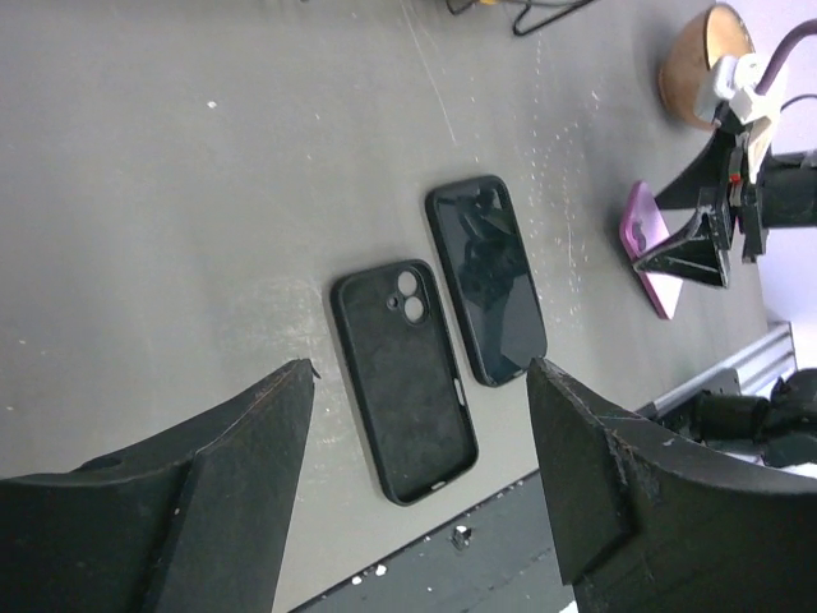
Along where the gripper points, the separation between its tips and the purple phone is 276 millimeters.
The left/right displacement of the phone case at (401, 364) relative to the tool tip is 11 millimeters left.
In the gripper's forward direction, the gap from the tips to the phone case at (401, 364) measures 100 millimeters.
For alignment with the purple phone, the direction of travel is right.
